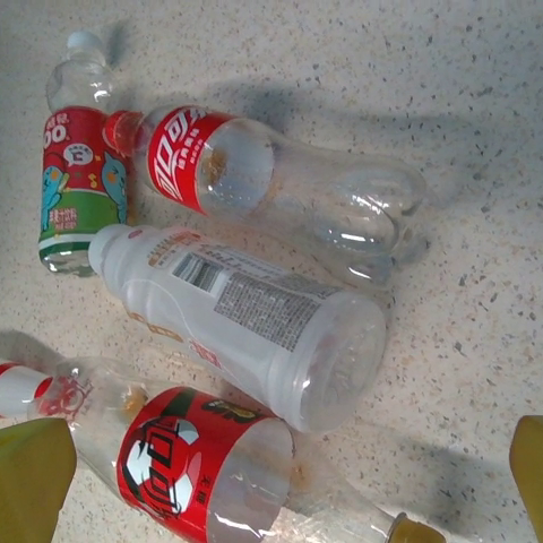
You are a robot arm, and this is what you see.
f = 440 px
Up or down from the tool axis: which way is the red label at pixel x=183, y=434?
down

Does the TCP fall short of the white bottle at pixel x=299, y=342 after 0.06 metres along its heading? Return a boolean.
True

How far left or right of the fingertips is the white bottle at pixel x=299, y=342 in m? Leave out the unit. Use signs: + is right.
+0.004

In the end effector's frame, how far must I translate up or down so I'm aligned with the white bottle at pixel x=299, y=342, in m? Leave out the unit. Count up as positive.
-0.032

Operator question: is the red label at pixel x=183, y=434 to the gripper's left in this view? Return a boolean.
True

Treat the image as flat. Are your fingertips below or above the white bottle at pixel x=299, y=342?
Below

